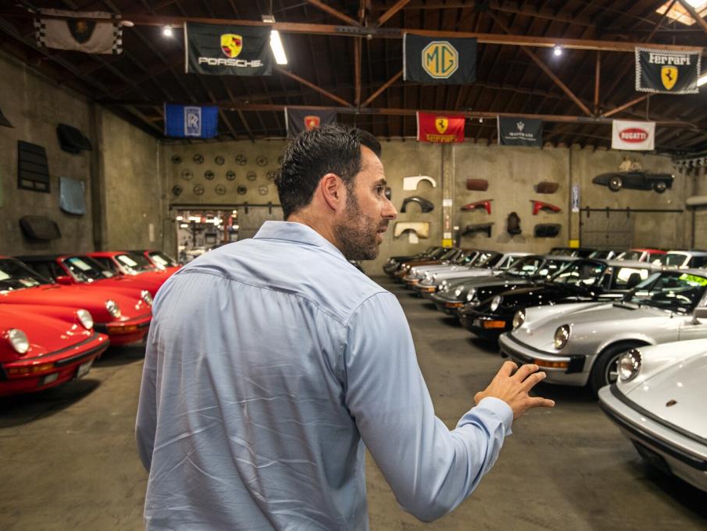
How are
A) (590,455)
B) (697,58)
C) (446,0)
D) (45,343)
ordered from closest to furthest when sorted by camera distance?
(590,455)
(45,343)
(697,58)
(446,0)

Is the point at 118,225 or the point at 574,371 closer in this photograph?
the point at 574,371

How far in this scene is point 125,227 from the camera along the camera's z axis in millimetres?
15024

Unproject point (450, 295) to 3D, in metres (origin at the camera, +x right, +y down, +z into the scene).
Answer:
(1.84, 0.58, 8.47)

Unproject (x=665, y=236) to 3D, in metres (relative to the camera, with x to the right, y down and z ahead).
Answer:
(14.90, -1.41, 21.31)

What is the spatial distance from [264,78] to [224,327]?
47.9 ft

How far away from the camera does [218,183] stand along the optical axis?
19681 millimetres

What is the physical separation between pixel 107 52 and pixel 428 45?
581 centimetres

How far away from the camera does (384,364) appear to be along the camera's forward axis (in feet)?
2.49

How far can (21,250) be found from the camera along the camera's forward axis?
9.87 meters

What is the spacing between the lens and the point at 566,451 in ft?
11.1

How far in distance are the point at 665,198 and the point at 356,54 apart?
18.5 meters

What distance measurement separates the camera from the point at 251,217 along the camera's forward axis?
19663 mm

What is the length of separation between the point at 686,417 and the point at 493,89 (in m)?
16.1

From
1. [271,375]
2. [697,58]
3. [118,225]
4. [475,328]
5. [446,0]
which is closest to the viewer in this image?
[271,375]

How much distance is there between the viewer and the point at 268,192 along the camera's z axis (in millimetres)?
19748

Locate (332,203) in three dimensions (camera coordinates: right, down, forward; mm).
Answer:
(-48, -140, 990)

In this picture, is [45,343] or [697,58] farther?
[697,58]

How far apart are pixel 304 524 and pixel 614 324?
4.43 metres

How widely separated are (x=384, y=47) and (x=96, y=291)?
1136 centimetres

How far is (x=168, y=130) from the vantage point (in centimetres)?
1129

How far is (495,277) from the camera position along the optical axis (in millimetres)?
8807

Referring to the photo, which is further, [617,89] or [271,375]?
[617,89]
